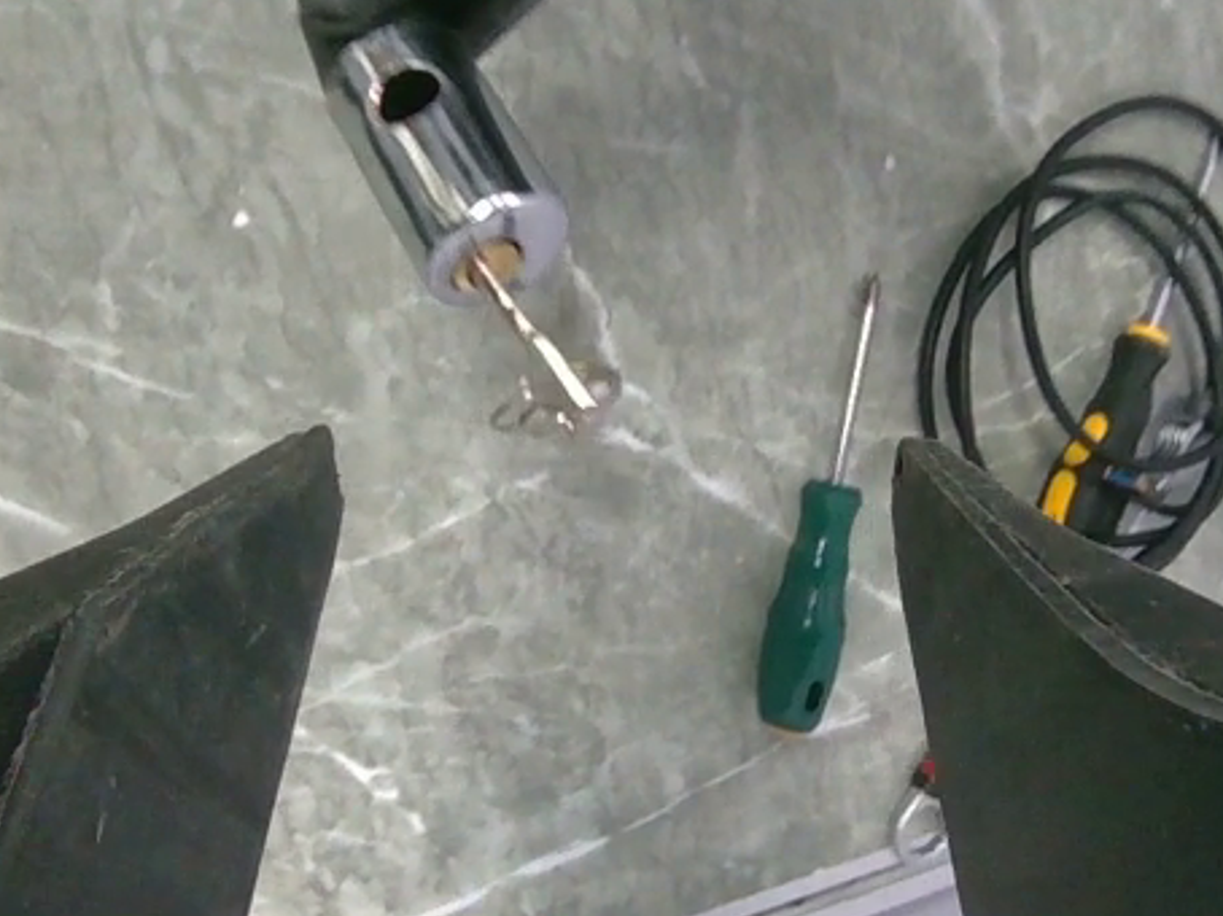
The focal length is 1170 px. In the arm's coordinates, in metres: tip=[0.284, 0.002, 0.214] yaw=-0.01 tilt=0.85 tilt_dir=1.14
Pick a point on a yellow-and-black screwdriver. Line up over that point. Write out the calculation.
Yellow-and-black screwdriver: pixel (1135, 356)
Spot straight below the gripper: (331, 316)
Error right in the image: about 0.308 m
Error up in the image: about -0.029 m
Image right, in the arm's axes = (cos(yaw), sin(yaw)) = (cos(-0.01), sin(-0.01)) = (1.000, -0.010)
Image up, in the arm's axes = (-sin(yaw), cos(yaw)) = (0.010, 1.000)
Move = error right * image right + error up * image up = 0.308 * (1.000, -0.010) + (-0.029) * (0.010, 1.000) = (0.308, -0.032) m
New position = tip + move = (0.284, 0.002) + (0.308, -0.032) = (0.592, -0.030) m
Distance to move = sqrt(0.308^2 + (-0.032)^2) = 0.310 m
Already lined up (within 0.02 m)? 0.310 >= 0.02, so no
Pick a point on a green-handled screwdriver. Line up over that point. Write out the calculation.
Green-handled screwdriver: pixel (804, 639)
Spot straight below the gripper: (331, 316)
Error right in the image: about 0.151 m
Error up in the image: about -0.116 m
Image right, in the arm's axes = (cos(yaw), sin(yaw)) = (cos(-0.01), sin(-0.01)) = (1.000, -0.010)
Image up, in the arm's axes = (-sin(yaw), cos(yaw)) = (0.010, 1.000)
Move = error right * image right + error up * image up = 0.151 * (1.000, -0.010) + (-0.116) * (0.010, 1.000) = (0.150, -0.118) m
New position = tip + move = (0.284, 0.002) + (0.150, -0.118) = (0.434, -0.116) m
Distance to move = sqrt(0.150^2 + (-0.118)^2) = 0.191 m
Already lined up (within 0.02 m)? 0.191 >= 0.02, so no
